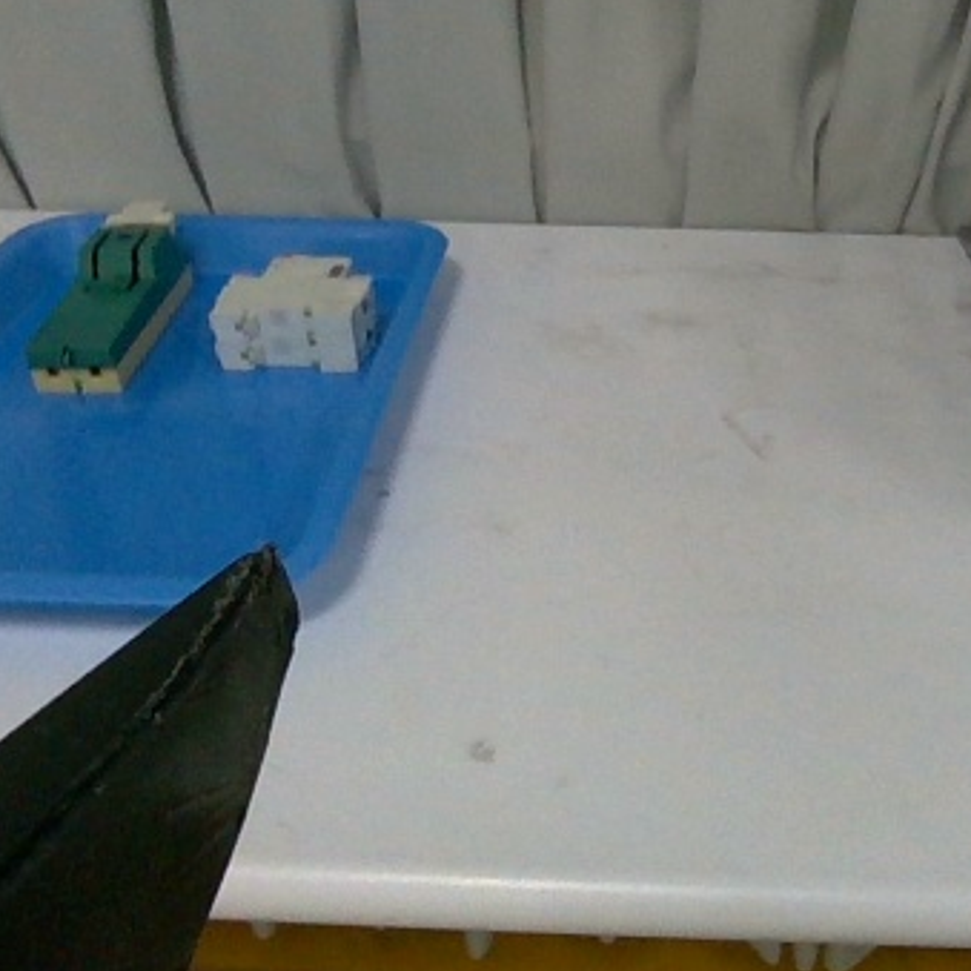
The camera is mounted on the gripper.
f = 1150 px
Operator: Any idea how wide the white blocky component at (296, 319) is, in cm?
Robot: About 8.4 cm.
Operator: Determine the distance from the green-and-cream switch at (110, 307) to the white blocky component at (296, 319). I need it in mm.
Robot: ~103 mm
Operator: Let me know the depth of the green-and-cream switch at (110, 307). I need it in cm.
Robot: Close to 60.8 cm.
